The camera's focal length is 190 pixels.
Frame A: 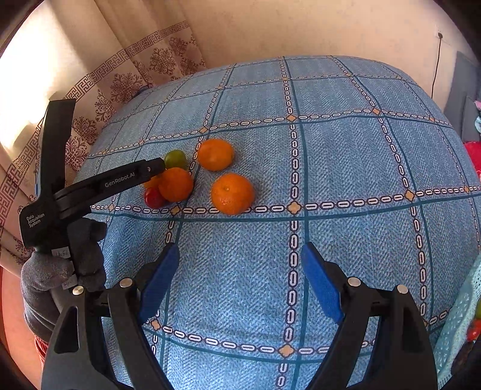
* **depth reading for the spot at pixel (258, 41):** 73.0cm
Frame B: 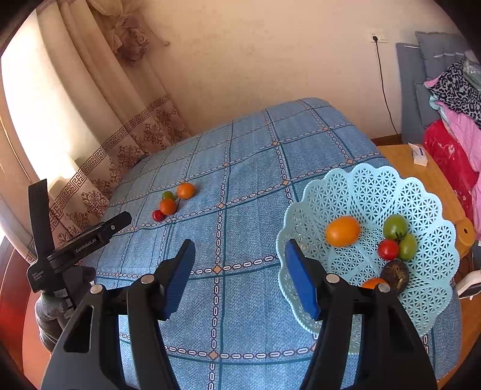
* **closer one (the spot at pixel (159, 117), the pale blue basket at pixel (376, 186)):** the pale blue basket at pixel (376, 186)
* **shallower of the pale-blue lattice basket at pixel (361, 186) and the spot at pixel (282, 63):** the pale-blue lattice basket at pixel (361, 186)
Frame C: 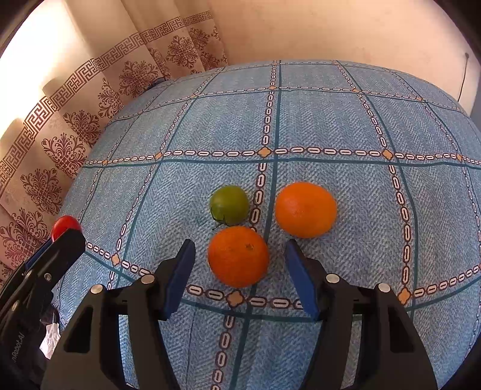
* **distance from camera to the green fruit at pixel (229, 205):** 12.7cm
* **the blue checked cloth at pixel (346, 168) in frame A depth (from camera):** 16.6cm
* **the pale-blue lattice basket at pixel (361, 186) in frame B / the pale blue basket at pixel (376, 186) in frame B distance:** 2.3cm
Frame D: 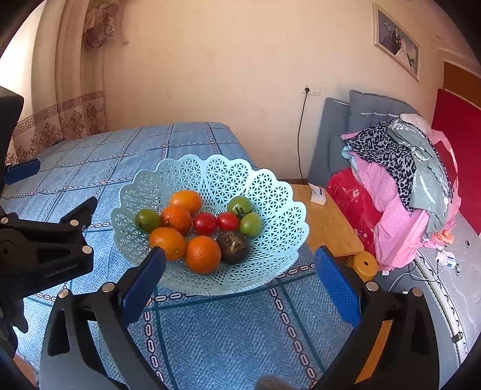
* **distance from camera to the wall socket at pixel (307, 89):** 119.3cm
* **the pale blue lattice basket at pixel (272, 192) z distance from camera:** 25.6cm
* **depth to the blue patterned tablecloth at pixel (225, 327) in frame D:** 13.4cm
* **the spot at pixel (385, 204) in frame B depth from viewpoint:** 19.0cm
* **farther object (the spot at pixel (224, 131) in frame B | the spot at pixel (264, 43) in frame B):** the spot at pixel (264, 43) in frame B
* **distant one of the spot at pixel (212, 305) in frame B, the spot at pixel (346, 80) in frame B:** the spot at pixel (346, 80) in frame B
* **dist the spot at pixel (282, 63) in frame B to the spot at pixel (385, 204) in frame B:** 110.5cm
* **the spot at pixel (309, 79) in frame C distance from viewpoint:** 22.9cm
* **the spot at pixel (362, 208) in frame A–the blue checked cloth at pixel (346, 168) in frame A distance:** 4.7cm
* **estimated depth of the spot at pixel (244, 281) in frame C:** 10.2cm
